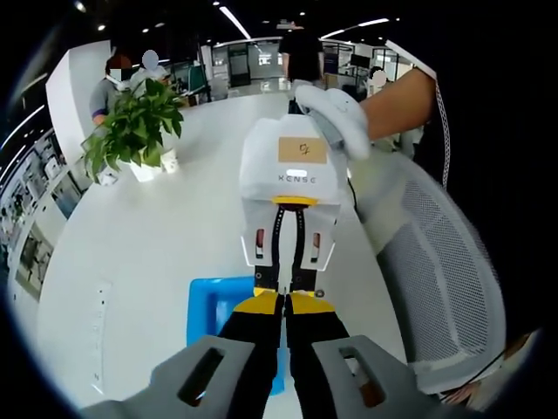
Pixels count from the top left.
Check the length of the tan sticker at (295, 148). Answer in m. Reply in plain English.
About 0.026m, I think.
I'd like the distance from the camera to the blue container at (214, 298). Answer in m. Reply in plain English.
0.262m from the camera.
